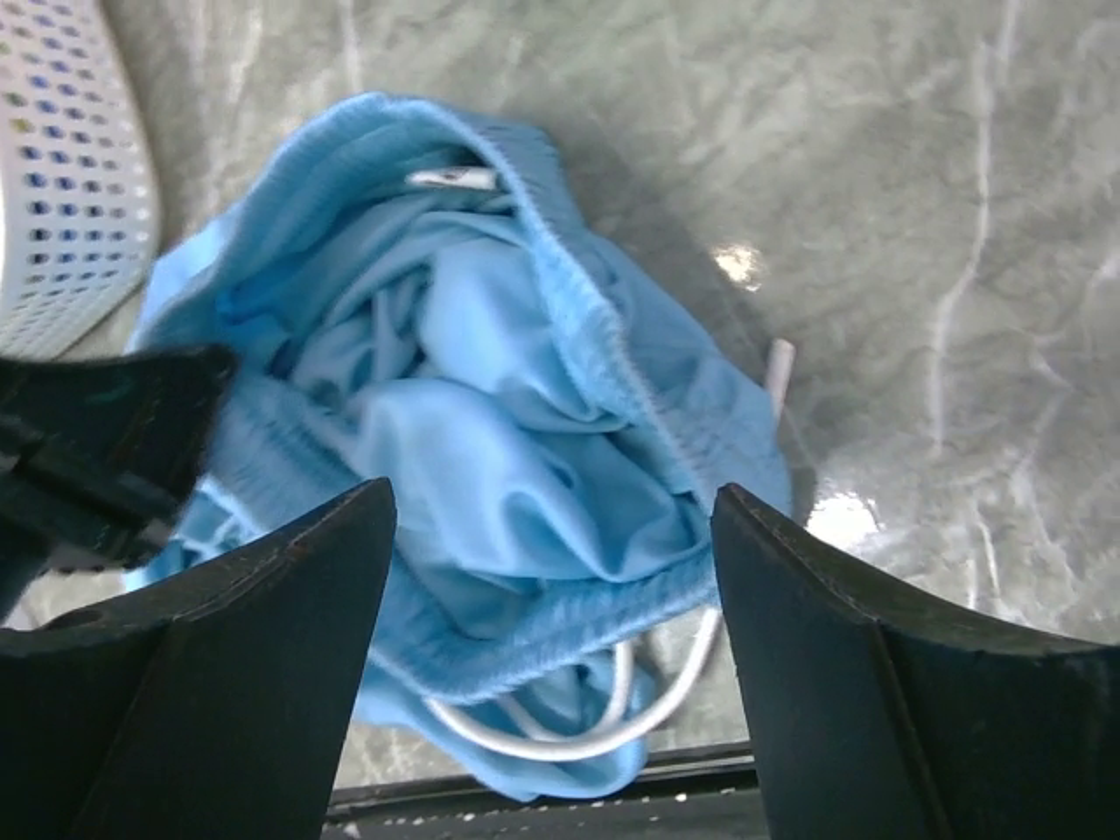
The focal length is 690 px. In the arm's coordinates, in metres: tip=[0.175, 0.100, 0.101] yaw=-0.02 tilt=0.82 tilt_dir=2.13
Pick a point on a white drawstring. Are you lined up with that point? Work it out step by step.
White drawstring: at (608, 734)
Where the gripper would land if lowered straight down: (712, 416)
Offset right in the picture ≈ -0.029 m
Offset up in the picture ≈ -0.122 m
Picture right, in the arm's axes = (cos(yaw), sin(yaw)) = (cos(-0.02), sin(-0.02)) = (1.000, -0.020)
Picture up, in the arm's axes = (-sin(yaw), cos(yaw)) = (0.020, 1.000)
Move = offset right × picture right + offset up × picture up = -0.029 × (1.000, -0.020) + (-0.122) × (0.020, 1.000) = (-0.031, -0.121) m
New position = tip + move = (0.175, 0.100) + (-0.031, -0.121) = (0.144, -0.021) m
Length of the move = √((-0.031)² + (-0.121)²) = 0.125 m
Lined up (within 0.02 m)? 0.125 ≥ 0.02, so no
